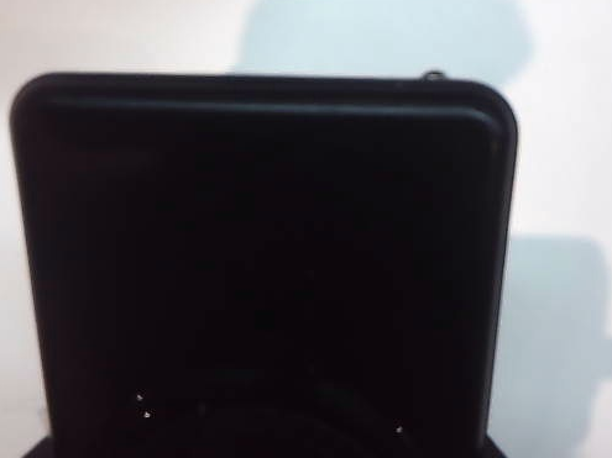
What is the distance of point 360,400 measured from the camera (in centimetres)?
8.2

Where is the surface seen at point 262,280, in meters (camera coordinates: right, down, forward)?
(-0.006, 0.007, 0.078)

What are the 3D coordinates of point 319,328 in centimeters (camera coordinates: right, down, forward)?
(0.2, 1.4, 7.9)

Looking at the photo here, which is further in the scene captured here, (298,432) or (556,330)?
(556,330)

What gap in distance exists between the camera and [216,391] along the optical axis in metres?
0.083

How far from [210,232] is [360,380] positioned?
30 millimetres

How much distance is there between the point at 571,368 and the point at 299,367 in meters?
0.124

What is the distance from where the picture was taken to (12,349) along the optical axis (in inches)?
7.57

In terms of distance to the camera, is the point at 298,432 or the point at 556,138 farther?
the point at 556,138

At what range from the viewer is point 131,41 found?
0.578 ft

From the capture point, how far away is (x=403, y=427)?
0.272ft

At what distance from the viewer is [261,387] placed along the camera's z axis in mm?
82

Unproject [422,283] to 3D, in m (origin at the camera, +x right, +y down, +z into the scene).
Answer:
(0.016, 0.007, 0.077)

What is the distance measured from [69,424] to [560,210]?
0.464 feet

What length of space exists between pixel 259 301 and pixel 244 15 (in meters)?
0.119

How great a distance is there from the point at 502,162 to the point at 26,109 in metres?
0.063

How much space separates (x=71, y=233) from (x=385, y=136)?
4.5cm

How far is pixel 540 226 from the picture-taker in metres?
0.168

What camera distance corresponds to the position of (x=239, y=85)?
0.074 metres

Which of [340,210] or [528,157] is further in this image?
[528,157]

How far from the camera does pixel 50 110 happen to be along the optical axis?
75 mm
